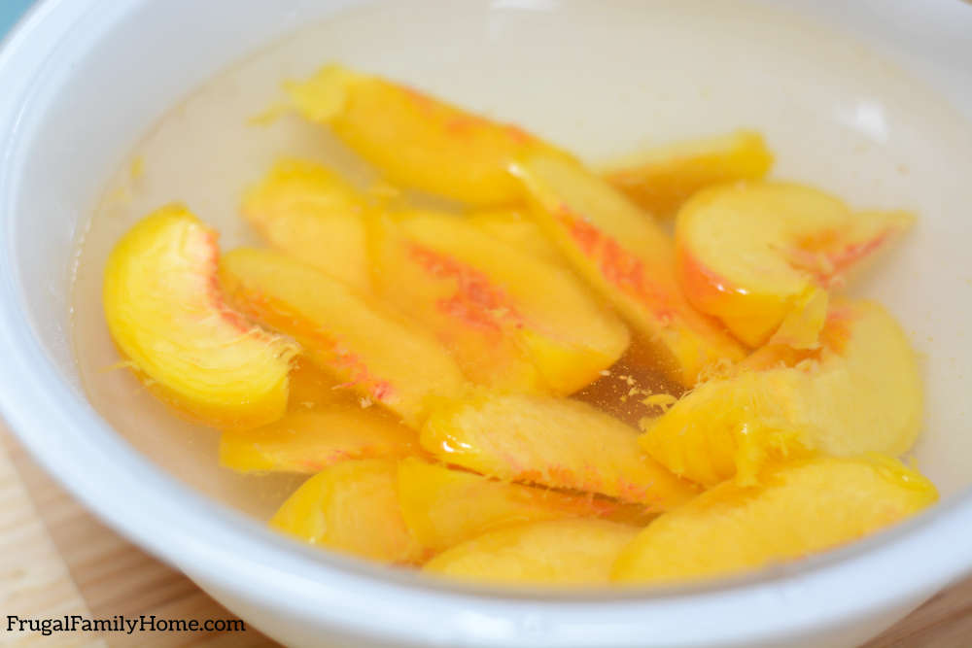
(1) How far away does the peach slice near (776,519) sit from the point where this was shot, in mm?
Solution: 263 millimeters
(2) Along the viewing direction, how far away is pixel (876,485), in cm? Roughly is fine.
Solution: 27 centimeters
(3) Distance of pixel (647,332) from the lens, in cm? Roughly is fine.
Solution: 33 centimeters
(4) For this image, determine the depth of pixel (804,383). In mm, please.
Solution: 305 millimeters
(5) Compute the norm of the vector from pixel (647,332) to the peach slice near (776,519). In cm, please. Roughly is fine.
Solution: 8 centimeters
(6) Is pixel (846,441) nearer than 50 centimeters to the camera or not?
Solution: Yes
